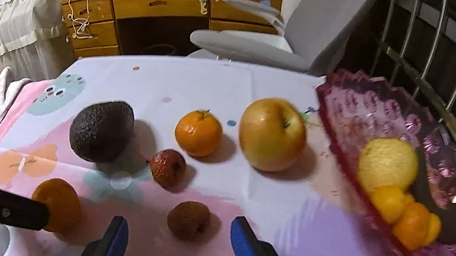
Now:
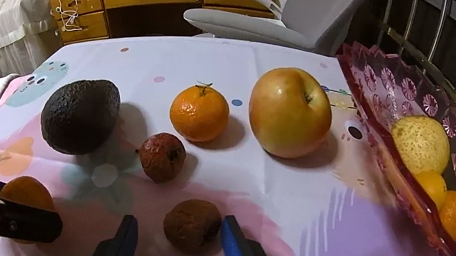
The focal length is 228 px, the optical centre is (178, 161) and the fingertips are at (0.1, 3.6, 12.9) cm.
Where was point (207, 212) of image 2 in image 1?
[200, 210]
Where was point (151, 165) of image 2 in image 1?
[159, 174]
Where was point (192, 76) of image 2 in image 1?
[195, 97]
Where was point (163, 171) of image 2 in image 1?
[168, 179]
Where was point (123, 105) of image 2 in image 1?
[137, 122]
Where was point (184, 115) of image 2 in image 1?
[186, 135]
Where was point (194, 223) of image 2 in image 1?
[189, 217]
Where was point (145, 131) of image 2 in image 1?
[154, 145]
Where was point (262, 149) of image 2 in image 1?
[248, 163]
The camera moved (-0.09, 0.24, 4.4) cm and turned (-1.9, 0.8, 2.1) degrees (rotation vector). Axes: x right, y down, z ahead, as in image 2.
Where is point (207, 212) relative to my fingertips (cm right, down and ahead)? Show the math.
In image 1: (200, 210)
Lens distortion: too large to triangulate
Estimated depth ≈ 12.0 cm
Right of the camera = (x − centre x) × depth / focal length = (207 − 178) × 12.0 / 228 = 1.5 cm
Down from the camera = (y − centre y) × depth / focal length = (212 − 161) × 12.0 / 228 = 2.7 cm
From the fingertips = (right, down, depth) − fingertips = (1.5, 2.7, 12.0) − (0.1, 3.6, 12.9) = (1.4, -0.9, -0.9) cm
Would the fingertips close on that exact spot? maybe
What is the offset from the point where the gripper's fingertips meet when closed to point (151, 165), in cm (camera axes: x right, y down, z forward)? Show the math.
In image 1: (159, 174)
Lens distortion: small
Without the rotation = (159, 174) rotated by (1.9, -0.8, -2.1) degrees = (156, 167)
Disparity in x = 156 − 151 = 5 px, too small to triangulate
Estimated depth ≈ 14.5 cm
Right of the camera = (x − centre x) × depth / focal length = (151 − 178) × 14.5 / 228 = -1.7 cm
Down from the camera = (y − centre y) × depth / focal length = (165 − 161) × 14.5 / 228 = 0.3 cm
From the fingertips = (right, down, depth) − fingertips = (-1.7, 0.3, 14.5) − (0.1, 3.6, 12.9) = (-1.8, -3.3, 1.6) cm
Would the fingertips close on that exact spot? no
